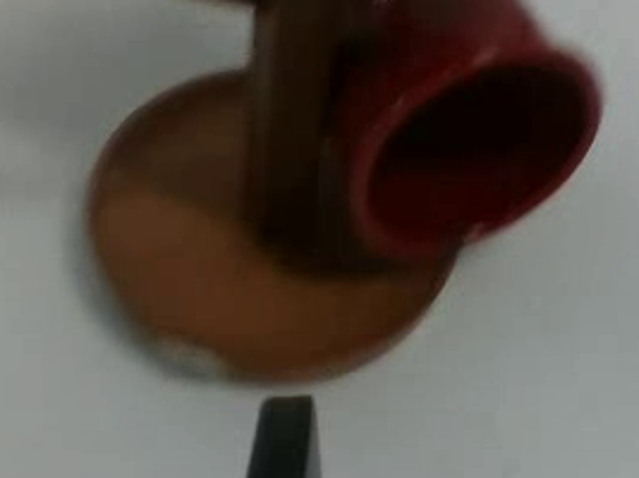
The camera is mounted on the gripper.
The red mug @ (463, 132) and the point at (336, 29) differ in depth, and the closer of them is the point at (336, 29).
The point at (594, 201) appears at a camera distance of 59.7 cm.
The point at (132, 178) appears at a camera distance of 56.2 cm.
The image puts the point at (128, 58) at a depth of 61.7 cm.
